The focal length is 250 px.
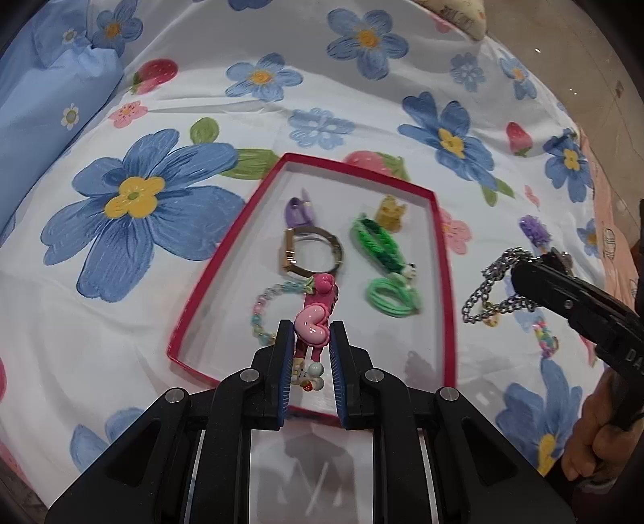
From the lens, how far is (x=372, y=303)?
0.722 feet

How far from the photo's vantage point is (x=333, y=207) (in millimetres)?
290

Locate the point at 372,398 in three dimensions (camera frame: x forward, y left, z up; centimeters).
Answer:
(7.2, -2.0, -4.3)

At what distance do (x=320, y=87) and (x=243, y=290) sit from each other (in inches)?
16.24

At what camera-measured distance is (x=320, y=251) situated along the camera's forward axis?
0.248 metres

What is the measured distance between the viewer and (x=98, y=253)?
0.189m

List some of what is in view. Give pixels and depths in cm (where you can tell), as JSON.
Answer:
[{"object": "braided green band", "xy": [376, 244]}, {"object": "flowered bedsheet", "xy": [169, 282], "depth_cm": 19.0}, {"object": "pastel bead bracelet", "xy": [264, 310]}, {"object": "purple clip", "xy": [299, 213], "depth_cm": 26.1}, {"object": "shallow red-rimmed tray", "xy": [439, 258], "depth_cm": 24.5}, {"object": "light green hair tie", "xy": [393, 297]}]

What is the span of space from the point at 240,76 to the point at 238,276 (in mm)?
400

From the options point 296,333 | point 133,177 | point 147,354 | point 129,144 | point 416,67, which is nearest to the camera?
point 296,333

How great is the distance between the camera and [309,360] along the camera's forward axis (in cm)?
11.6

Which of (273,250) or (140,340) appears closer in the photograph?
(140,340)

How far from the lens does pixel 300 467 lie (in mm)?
122

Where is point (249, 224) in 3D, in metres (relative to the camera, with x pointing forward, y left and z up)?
(0.247, 0.062, 0.042)

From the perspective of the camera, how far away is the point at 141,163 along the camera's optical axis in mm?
265

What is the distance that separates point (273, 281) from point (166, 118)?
1.164ft

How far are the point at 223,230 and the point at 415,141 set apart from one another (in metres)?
0.389

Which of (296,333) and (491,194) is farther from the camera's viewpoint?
(491,194)

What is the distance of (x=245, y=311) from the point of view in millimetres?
198
